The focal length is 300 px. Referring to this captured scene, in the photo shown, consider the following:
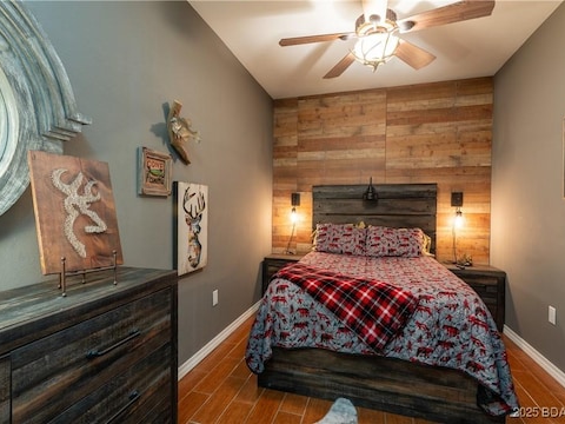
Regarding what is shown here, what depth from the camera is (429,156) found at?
144 inches

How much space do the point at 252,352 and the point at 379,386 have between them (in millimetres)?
820

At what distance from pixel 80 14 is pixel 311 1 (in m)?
1.55

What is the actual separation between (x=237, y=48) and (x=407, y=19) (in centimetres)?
162

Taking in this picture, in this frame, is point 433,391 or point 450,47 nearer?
point 433,391

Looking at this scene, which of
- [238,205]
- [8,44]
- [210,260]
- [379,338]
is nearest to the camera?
[8,44]

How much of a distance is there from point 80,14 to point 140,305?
4.55ft

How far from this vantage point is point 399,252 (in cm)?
327

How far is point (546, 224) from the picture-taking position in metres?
2.39

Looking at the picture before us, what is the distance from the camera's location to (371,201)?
150 inches

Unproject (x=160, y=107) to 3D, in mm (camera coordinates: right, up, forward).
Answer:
(-808, 689, 1947)

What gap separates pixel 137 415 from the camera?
1196 millimetres

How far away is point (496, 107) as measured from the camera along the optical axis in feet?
11.1

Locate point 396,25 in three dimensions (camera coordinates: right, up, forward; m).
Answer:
(0.73, 1.20, 1.92)

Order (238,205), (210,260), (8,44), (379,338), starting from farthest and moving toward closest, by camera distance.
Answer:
(238,205) > (210,260) > (379,338) > (8,44)

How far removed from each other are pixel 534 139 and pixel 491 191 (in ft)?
3.40

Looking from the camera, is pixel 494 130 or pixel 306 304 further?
pixel 494 130

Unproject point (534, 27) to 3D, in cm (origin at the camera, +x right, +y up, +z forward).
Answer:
(212, 155, 253)

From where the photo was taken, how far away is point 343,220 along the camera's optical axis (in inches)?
154

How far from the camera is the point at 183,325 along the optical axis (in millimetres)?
2197

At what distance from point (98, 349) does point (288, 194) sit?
131 inches

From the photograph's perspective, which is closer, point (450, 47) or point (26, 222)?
point (26, 222)

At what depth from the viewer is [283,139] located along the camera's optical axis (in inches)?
164
